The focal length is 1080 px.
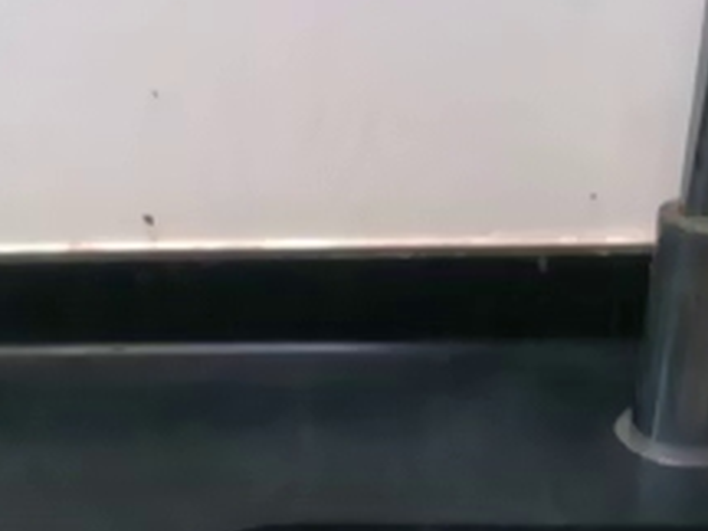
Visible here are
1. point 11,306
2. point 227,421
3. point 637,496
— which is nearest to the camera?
point 637,496

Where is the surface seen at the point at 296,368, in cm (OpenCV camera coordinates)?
(-2.7, 4.8, 48.9)

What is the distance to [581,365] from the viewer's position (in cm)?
48.6

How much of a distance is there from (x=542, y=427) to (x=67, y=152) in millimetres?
242

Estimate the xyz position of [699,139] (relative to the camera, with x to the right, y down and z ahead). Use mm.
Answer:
(118, -42, 382)

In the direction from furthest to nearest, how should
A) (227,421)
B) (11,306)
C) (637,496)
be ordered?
1. (11,306)
2. (227,421)
3. (637,496)

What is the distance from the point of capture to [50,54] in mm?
470

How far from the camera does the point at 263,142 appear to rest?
19.05 inches

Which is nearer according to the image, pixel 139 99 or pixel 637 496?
pixel 637 496

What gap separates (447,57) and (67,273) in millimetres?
195

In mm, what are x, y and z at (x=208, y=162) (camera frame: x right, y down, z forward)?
(-66, -46, 487)

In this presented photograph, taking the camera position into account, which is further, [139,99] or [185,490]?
[139,99]

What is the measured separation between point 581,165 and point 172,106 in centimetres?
18.3

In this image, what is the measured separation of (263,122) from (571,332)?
16.9 centimetres

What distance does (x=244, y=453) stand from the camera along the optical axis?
1.383ft

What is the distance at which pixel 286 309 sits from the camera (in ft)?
1.625

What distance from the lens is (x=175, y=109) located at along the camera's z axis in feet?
1.570

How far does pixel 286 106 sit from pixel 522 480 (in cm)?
19.3

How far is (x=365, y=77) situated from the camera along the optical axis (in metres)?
0.475

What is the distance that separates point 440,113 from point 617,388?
14.2 cm

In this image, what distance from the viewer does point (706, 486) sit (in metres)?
0.393

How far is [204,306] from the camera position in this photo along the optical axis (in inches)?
19.49
